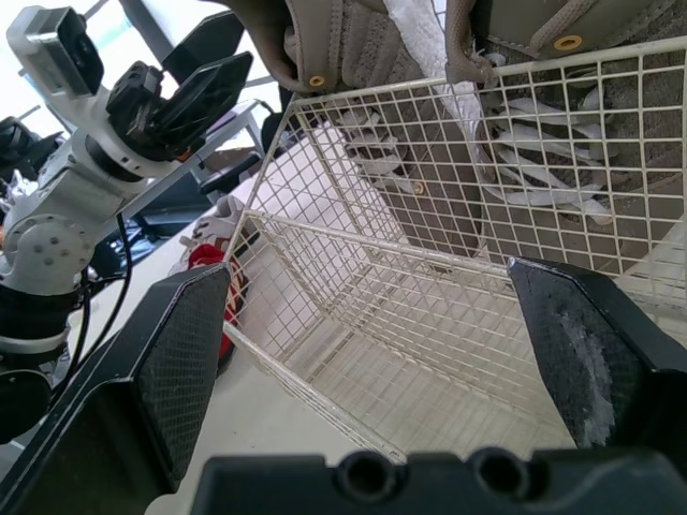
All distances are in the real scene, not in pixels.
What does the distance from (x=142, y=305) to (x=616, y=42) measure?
0.499ft

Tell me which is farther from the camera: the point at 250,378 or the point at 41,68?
the point at 250,378

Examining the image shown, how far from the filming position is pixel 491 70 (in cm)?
15.7

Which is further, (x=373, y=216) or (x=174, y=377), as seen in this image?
(x=373, y=216)

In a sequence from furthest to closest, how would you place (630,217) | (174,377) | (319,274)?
(319,274), (630,217), (174,377)

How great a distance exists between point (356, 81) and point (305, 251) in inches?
5.43

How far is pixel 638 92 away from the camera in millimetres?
140

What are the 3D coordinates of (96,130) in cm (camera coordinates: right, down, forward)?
(-15.1, -7.7, 24.7)

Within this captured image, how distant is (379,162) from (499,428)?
18.1 cm

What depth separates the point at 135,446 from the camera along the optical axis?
62 mm

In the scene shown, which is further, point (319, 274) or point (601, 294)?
point (319, 274)

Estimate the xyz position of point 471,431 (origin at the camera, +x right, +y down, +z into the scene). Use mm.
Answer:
(75, 106, 254)

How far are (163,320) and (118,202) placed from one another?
251 mm

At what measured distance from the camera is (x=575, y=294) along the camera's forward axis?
2.90 inches

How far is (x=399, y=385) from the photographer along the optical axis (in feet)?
0.995

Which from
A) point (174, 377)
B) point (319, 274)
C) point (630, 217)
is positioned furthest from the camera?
point (319, 274)

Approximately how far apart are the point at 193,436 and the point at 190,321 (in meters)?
0.021

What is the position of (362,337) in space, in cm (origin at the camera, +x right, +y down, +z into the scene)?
(1.2, 6.8, 35.8)

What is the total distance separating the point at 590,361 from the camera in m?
0.069

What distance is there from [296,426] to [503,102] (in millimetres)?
260

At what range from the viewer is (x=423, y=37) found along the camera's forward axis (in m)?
0.198

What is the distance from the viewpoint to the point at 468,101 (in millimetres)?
199

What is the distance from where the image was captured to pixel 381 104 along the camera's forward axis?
0.236 metres
